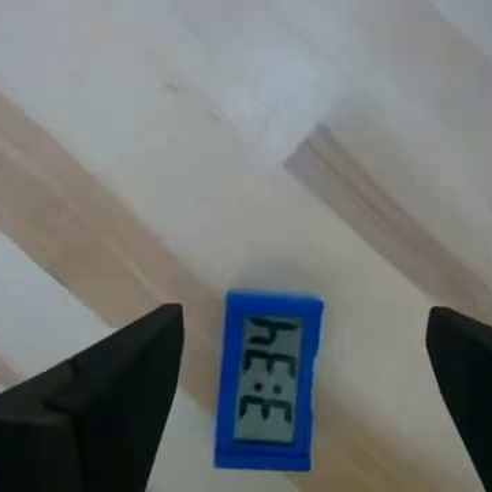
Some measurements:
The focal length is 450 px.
Q: What would the small grey display at [271, 380] measure tip to tip?
A: 4.4 cm
Q: width of the small grey display at [271, 380]?
A: 2.1 cm
